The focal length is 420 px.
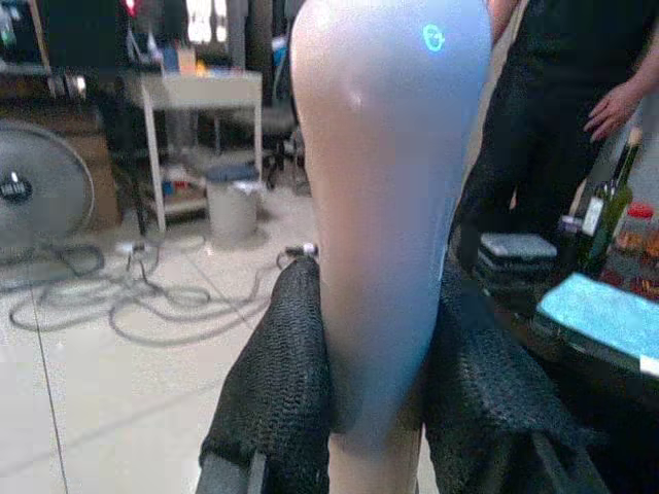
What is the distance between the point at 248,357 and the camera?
6.4 centimetres

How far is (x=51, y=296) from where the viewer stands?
1.287m

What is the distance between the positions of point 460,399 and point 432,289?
1.7cm

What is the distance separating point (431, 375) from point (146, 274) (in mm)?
1519

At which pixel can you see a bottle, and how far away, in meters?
[611,210], 0.876 meters

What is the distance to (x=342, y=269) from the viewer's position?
6.2 centimetres

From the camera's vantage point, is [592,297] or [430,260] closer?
[430,260]

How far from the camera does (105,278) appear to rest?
139.5 cm

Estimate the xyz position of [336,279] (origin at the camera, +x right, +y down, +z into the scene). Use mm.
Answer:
(0, 5, 64)

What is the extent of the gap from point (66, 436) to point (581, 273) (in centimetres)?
113.8

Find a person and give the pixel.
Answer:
[577, 93]

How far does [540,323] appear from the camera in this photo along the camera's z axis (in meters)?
0.708

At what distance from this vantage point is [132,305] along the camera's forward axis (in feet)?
4.191

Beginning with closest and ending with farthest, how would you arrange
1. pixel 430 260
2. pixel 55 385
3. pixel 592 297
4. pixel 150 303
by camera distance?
1. pixel 430 260
2. pixel 592 297
3. pixel 55 385
4. pixel 150 303

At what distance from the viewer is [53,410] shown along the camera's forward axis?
928 millimetres

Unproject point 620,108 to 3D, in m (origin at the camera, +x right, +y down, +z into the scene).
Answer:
(0.751, -0.365, 1.091)

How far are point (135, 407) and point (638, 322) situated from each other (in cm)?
102.9

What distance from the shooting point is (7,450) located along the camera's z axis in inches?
33.26

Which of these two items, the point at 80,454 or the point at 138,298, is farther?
the point at 138,298
